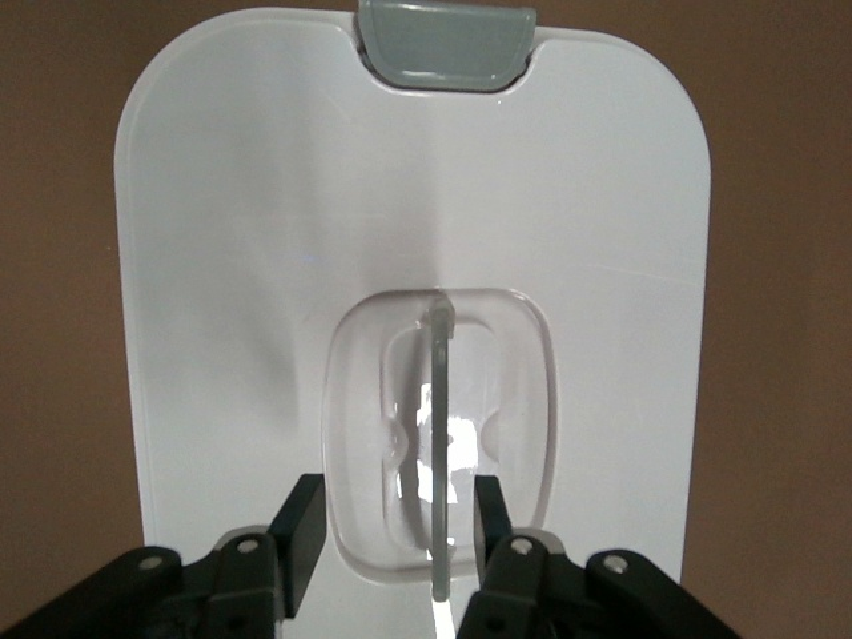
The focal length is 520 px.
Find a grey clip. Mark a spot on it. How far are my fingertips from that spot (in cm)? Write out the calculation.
Where the fingertips would meet: pixel (397, 520), depth ≈ 16.4 cm
Grey clip: pixel (424, 45), depth ≈ 18.2 cm
Ahead = object depth - fingertip depth = 18.2 - 16.4 = 1.8 cm
Right of the fingertips ≈ 0.8 cm
Down from the fingertips ≈ -16.1 cm
Distance = √(ahead² + right² + down²) = √(1.8² + 0.8² + (-16.1)²) = 16.2 cm
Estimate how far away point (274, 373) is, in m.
0.197
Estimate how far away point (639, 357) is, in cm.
22.2
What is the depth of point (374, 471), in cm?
21.2
